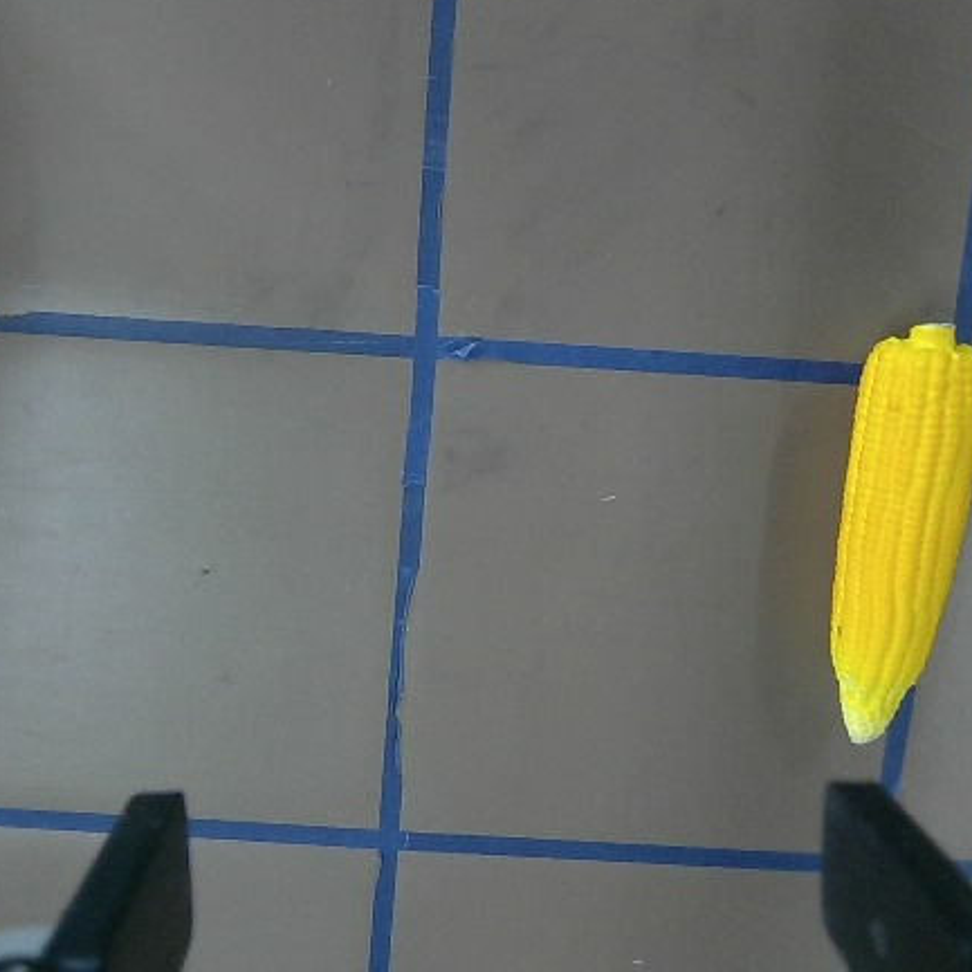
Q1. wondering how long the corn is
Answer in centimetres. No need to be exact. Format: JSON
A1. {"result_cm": 18}

